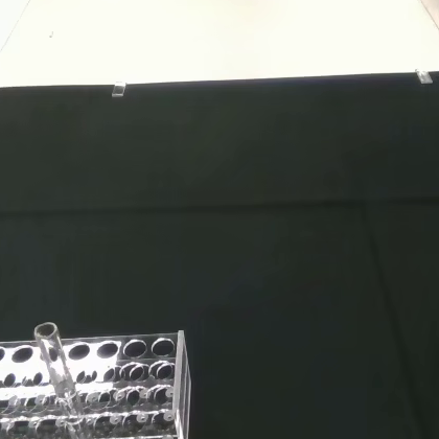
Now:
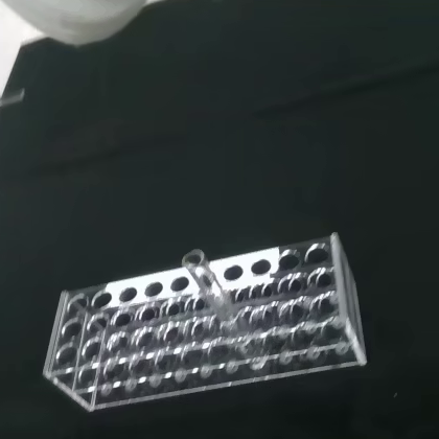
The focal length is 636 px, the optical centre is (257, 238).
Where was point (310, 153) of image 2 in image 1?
[174, 254]
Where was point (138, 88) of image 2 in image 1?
[19, 160]
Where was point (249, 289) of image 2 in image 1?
[91, 369]
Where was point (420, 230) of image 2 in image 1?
[257, 342]
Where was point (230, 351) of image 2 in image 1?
[58, 429]
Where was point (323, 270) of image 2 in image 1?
[165, 362]
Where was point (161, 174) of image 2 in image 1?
[24, 246]
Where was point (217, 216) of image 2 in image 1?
[73, 297]
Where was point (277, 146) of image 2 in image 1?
[144, 243]
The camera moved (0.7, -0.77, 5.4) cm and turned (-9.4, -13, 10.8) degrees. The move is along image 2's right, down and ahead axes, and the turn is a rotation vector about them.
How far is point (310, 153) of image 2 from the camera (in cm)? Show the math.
Same point in image 1: (174, 254)
Lens distortion: small
With the camera's turn undone = (174, 254) rotated by (9.4, 13, -10.8) degrees = (313, 151)
Disparity in x = 313 - 310 = 3 px, too small to triangulate
Depth ≈ 66.9 cm
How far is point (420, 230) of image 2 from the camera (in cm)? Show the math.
Same point in image 1: (257, 342)
Lens distortion: small
With the camera's turn undone = (257, 342) rotated by (9.4, 13, -10.8) degrees = (412, 223)
Disparity in x = 412 - 420 = -8 px, too small to triangulate
Depth ≈ 56.6 cm
